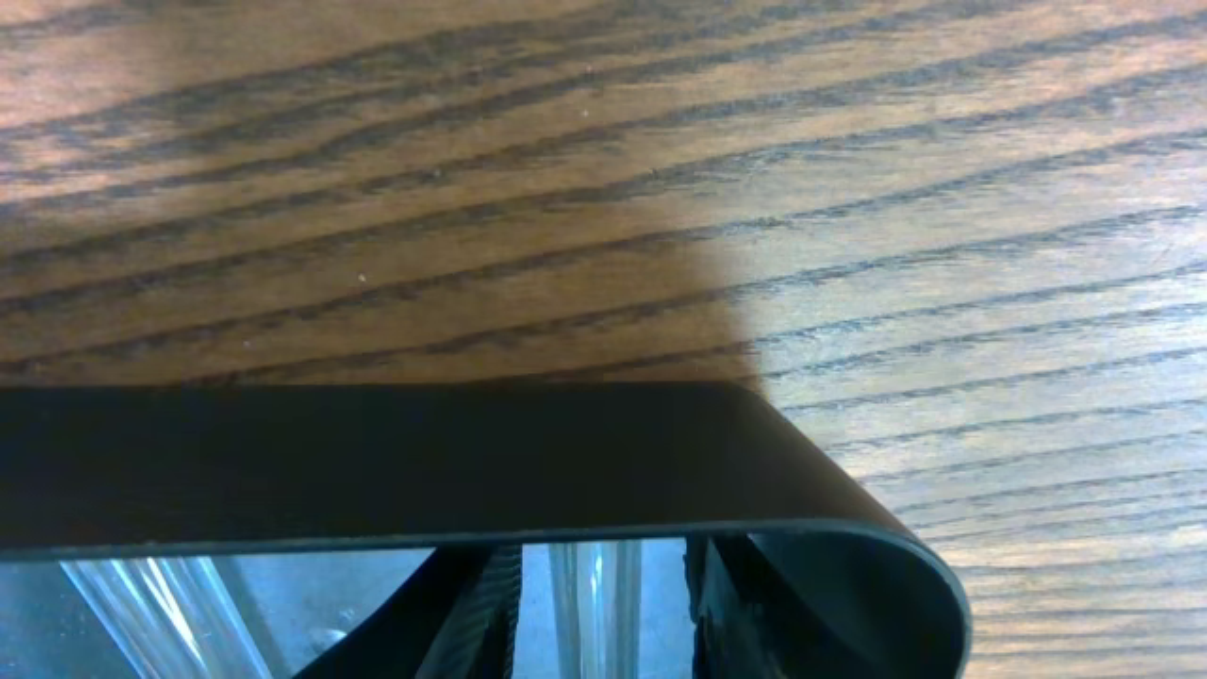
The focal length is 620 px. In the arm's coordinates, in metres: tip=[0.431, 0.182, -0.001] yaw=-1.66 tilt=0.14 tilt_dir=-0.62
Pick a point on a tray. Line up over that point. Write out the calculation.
Tray: pixel (378, 463)
Where the gripper would land: (598, 491)
Error right in the picture ≈ -0.026 m
Error up in the picture ≈ 0.027 m
Picture right, in the arm's axes = (cos(yaw), sin(yaw)) = (cos(-1.66), sin(-1.66)) = (-0.089, -0.996)
Picture up, in the arm's axes = (-sin(yaw), cos(yaw)) = (0.996, -0.089)
Move = error right · picture right + error up · picture up = -0.026 · (-0.089, -0.996) + 0.027 · (0.996, -0.089) = (0.029, 0.023) m
Target = tip + move = (0.431, 0.182) + (0.029, 0.023) = (0.460, 0.205) m
Distance to move = √(0.029² + 0.023²) = 0.037 m
Already lined up (within 0.02 m)? 0.037 ≥ 0.02, so no
